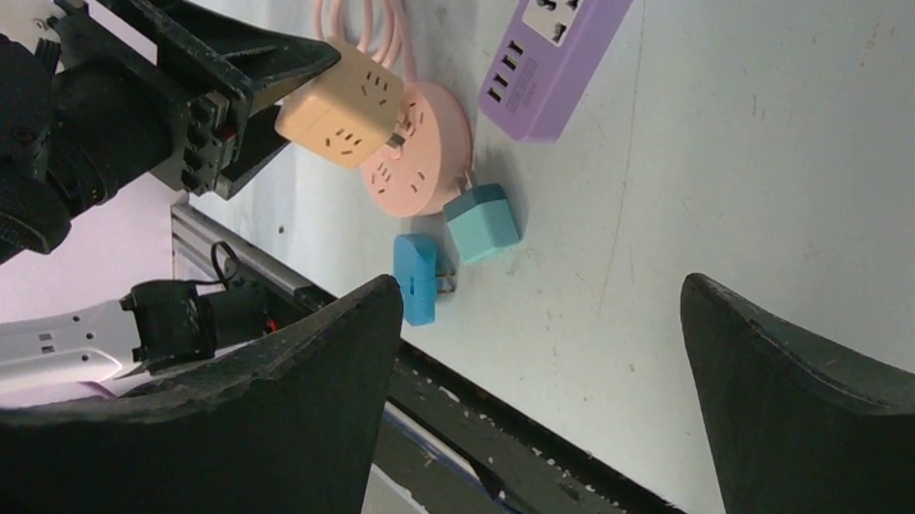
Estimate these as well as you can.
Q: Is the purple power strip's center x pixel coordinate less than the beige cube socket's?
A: No.
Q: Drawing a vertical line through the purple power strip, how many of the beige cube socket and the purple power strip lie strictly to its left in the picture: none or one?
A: One.
